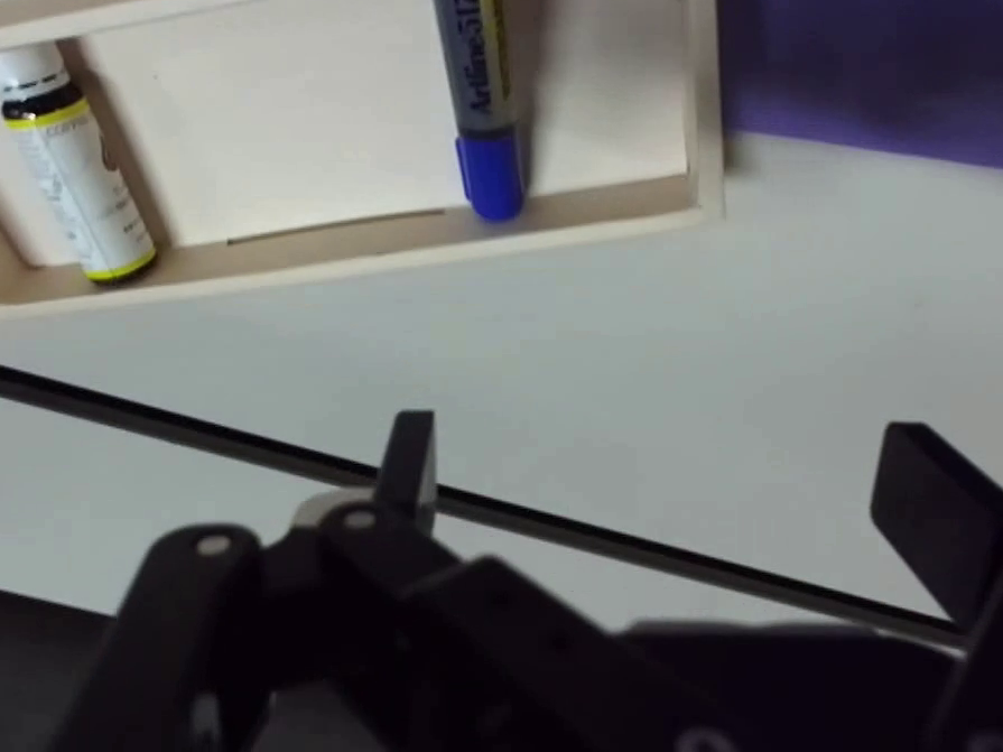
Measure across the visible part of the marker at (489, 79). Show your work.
Actual size ≈ 1.8 cm
Endpoints: (449, 86), (511, 76)
Size in pixels = √((511 − 449)² + (86 − 76)²) = 63 px
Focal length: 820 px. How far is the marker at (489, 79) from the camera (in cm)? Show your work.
Distance = focal length × actual size ÷ size in pixels = 820 × 1.8 ÷ 63 = 23.4 cm
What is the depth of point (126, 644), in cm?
8.9
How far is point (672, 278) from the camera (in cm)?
29.3
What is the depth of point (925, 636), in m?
0.41
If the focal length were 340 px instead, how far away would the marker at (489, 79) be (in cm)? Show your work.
Distance = focal length × actual size ÷ size in pixels = 340 × 1.8 ÷ 63 = 9.7 cm
